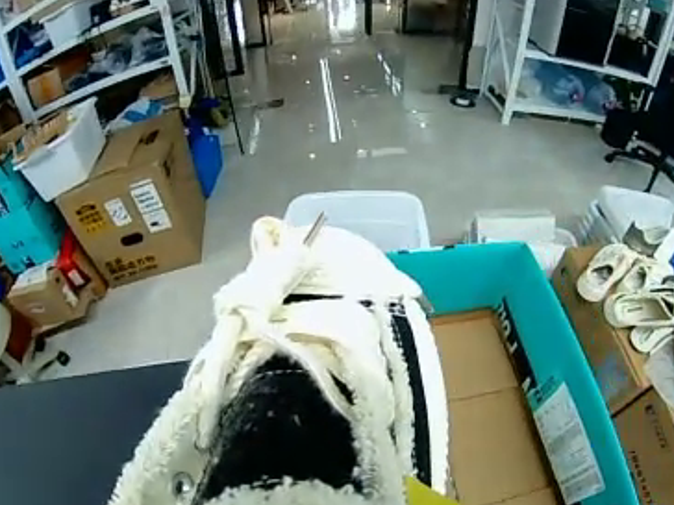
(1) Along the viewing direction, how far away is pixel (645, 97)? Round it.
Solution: Roughly 7 ft from the viewpoint.
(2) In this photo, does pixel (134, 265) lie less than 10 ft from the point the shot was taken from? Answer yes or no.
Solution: Yes.
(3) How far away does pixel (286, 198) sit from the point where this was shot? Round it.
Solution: Around 6 ft.
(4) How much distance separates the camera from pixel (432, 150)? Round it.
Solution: Its depth is about 7 ft.
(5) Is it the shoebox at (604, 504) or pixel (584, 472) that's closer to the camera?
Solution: It's the shoebox at (604, 504).
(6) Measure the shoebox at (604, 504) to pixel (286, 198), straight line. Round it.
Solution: Approximately 6 ft.
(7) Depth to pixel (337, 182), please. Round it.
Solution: About 7 ft.
